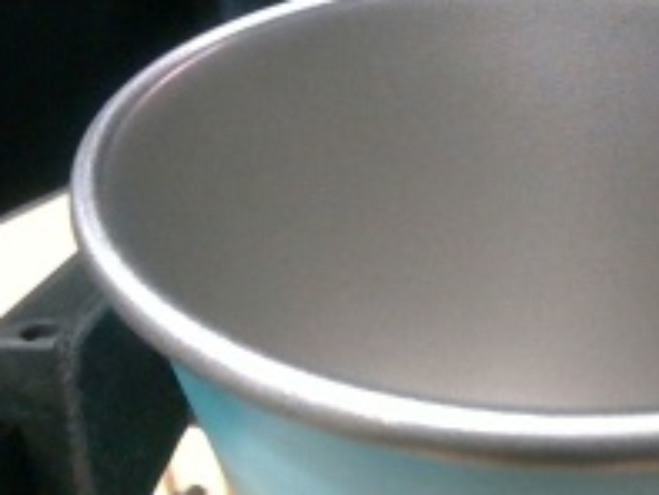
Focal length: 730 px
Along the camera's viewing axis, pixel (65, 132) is 4.5 ft out.
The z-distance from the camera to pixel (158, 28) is 4.8 ft.
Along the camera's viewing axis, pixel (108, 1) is 4.4 ft out.
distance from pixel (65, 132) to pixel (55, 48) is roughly 0.5 ft
